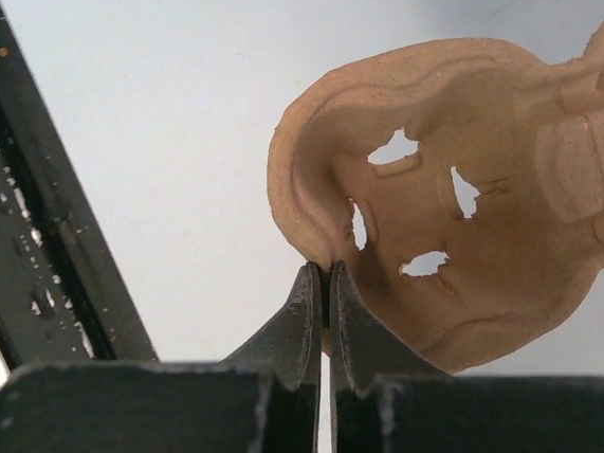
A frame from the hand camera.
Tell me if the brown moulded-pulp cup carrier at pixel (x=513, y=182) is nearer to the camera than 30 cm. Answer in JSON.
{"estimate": true}
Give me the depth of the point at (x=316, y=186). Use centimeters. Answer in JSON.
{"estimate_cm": 15.3}
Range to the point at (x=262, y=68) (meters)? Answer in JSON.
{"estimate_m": 0.336}
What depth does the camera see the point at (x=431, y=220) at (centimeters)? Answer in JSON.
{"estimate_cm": 17.9}
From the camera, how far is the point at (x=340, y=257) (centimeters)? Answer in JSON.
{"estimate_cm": 14.7}
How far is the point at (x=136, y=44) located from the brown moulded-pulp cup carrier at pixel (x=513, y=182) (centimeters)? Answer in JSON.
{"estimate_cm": 27.4}
